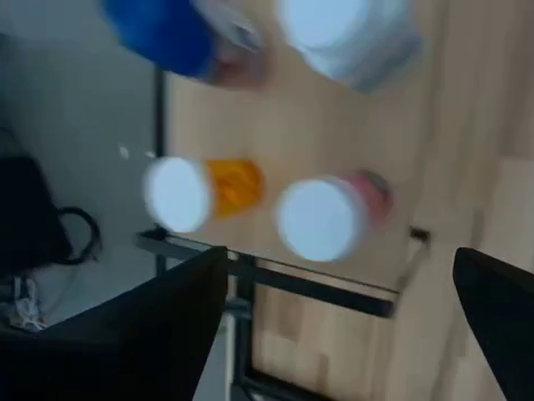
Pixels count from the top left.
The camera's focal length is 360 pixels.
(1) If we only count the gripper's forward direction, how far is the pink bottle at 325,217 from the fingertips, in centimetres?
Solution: About 5.6 cm.
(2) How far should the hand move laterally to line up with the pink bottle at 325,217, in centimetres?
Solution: Left by 0.6 cm.
